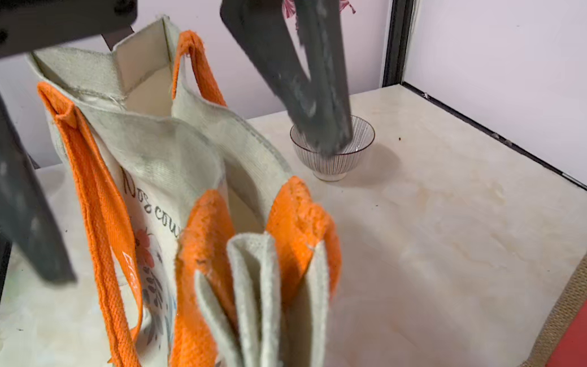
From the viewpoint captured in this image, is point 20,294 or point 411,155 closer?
point 20,294

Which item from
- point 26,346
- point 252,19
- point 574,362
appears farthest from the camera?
point 26,346

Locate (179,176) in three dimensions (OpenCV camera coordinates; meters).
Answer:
(-0.051, -0.003, 0.169)

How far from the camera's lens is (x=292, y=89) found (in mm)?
136

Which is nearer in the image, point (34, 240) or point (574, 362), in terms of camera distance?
point (34, 240)

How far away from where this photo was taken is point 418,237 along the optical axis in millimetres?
451

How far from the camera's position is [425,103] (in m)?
0.735

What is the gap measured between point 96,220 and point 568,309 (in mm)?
308

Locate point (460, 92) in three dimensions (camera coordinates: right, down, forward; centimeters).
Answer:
(29.9, -14.9, 72.0)

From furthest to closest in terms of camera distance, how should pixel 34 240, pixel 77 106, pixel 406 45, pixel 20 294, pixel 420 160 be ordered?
1. pixel 406 45
2. pixel 420 160
3. pixel 20 294
4. pixel 77 106
5. pixel 34 240

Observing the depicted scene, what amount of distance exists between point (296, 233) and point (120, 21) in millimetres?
94

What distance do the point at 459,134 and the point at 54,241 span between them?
2.137 ft

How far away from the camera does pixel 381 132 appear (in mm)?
658

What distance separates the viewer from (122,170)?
203 millimetres

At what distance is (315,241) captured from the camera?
0.106 m

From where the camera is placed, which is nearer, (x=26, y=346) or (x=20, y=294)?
(x=26, y=346)

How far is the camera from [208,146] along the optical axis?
155mm

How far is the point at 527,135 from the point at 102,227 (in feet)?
2.063

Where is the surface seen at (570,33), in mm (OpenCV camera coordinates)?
(367, -182, 543)

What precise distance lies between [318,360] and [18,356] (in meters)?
0.381

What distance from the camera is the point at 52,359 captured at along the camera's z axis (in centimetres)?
33.0

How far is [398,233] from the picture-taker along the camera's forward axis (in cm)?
45.7

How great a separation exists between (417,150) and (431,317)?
301 millimetres
